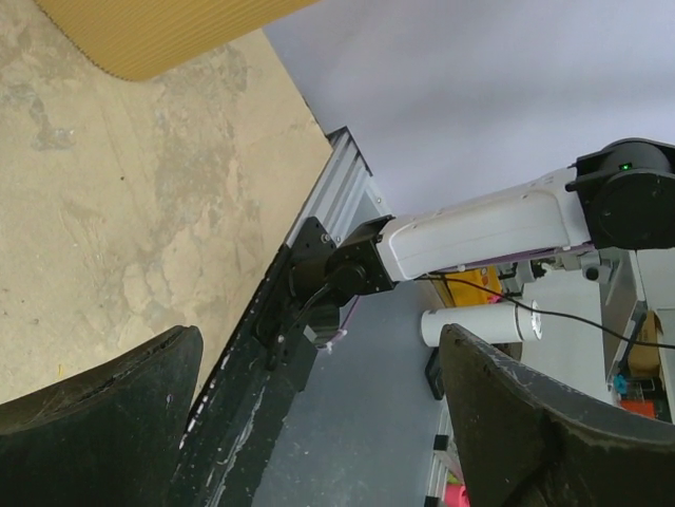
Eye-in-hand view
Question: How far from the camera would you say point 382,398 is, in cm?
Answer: About 71.5 cm.

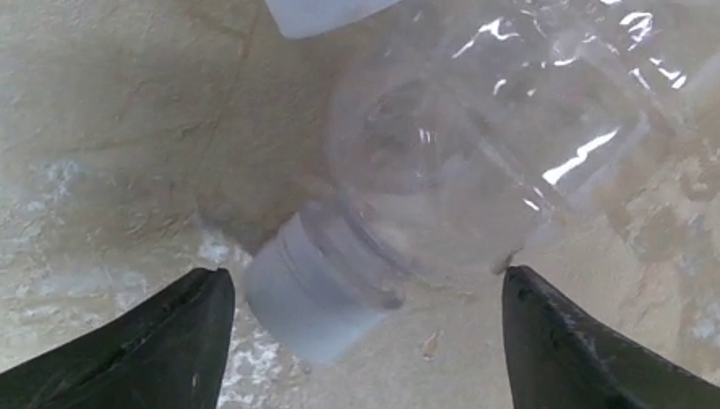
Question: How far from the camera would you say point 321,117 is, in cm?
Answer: About 17.1 cm.

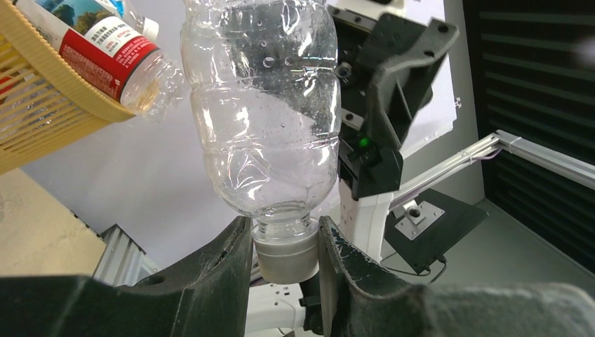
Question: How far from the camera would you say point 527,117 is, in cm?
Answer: About 219.6 cm.

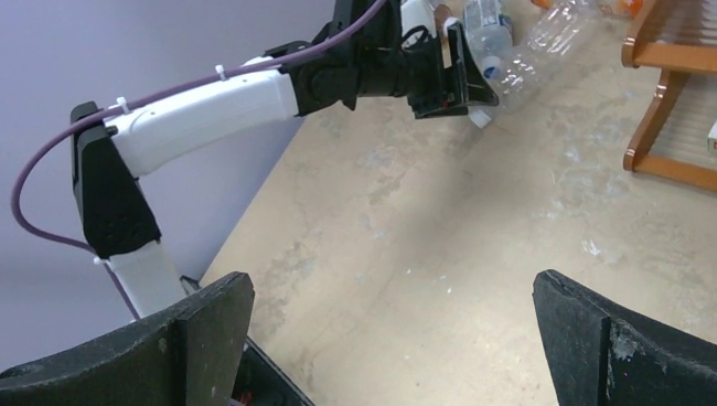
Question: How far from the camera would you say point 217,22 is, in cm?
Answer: About 84.7 cm.

